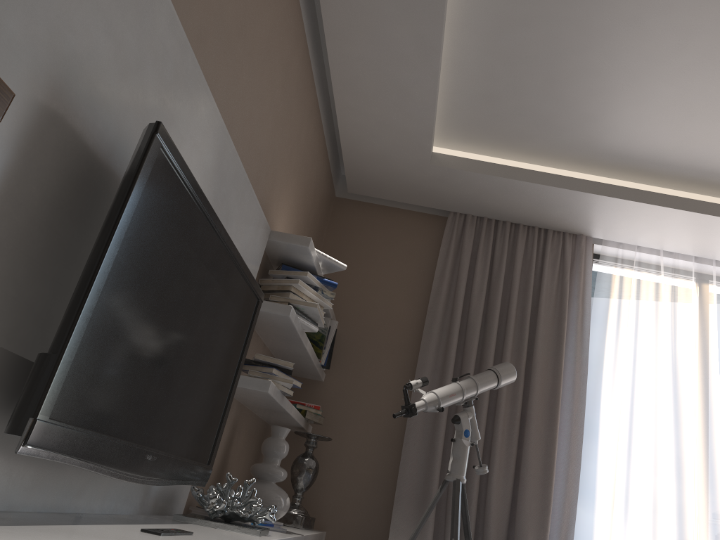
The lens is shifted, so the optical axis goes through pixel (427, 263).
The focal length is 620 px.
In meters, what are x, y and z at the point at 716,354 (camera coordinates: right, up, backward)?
(1.83, -0.58, -3.93)

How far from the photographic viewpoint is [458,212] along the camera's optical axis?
13.9ft

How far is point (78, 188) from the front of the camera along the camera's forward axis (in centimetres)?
131

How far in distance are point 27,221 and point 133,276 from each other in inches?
8.9

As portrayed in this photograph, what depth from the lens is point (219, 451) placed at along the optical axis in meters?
2.76

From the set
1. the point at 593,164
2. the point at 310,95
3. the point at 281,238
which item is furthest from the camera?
the point at 593,164

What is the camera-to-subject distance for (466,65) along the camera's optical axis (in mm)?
3156

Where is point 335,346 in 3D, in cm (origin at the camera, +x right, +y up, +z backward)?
(-59, -52, -393)

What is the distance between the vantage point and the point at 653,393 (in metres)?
3.84

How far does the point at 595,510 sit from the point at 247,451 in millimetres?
1982

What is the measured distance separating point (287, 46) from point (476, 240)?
1966 mm

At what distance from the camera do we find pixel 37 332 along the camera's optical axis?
1.26 m

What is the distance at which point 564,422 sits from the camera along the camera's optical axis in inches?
145

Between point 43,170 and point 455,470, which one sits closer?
point 43,170

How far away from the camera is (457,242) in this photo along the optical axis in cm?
416

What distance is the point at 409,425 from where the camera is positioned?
3661mm

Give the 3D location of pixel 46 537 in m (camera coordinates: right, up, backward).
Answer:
(-0.62, -0.45, -1.01)

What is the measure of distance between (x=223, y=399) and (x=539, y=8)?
209cm

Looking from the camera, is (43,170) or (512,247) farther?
(512,247)

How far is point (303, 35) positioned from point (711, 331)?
10.00 feet

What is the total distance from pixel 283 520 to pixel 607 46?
2.85 metres

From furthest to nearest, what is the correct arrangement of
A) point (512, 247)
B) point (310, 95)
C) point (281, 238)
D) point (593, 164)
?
1. point (512, 247)
2. point (593, 164)
3. point (310, 95)
4. point (281, 238)

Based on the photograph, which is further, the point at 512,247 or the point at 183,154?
the point at 512,247
